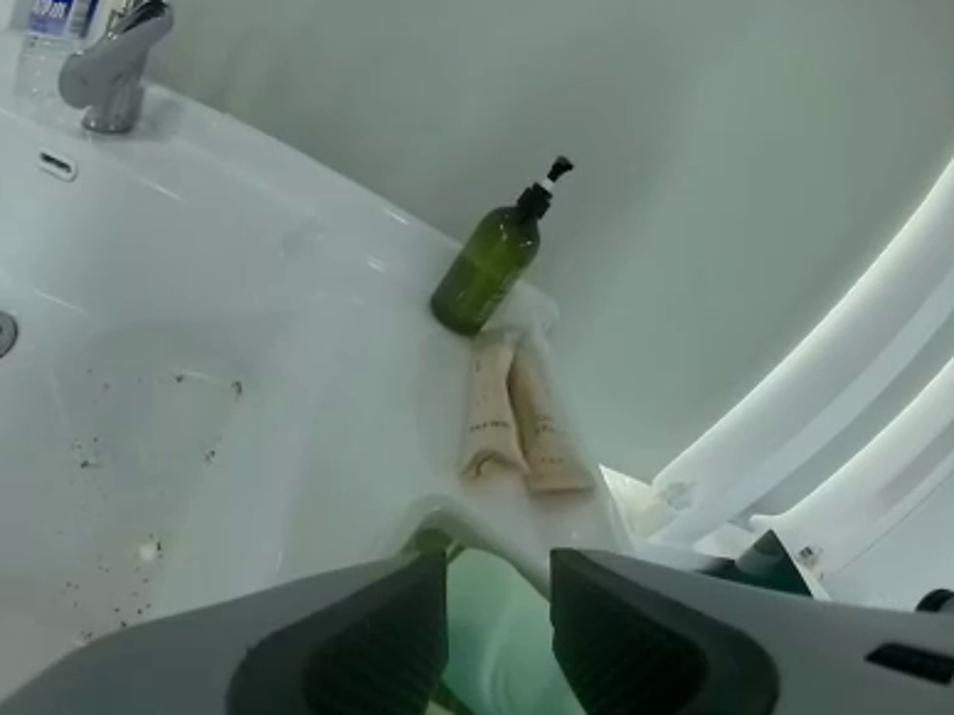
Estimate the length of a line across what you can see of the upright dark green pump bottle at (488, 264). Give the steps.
Physical span ~ 18.1 cm
Edges: (446, 323), (566, 158)
Apparent span = sqrt((566 - 446)**2 + (323 - 158)**2) = 204 px
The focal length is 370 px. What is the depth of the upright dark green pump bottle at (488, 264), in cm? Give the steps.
Depth = focal length * physical span / apparent span = 370 * 18.1 / 204 = 32.8 cm
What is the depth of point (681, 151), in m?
0.52
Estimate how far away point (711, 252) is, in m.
0.64
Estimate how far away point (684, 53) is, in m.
0.43
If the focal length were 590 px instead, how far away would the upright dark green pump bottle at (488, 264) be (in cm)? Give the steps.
Depth = focal length * physical span / apparent span = 590 * 18.1 / 204 = 52.3 cm
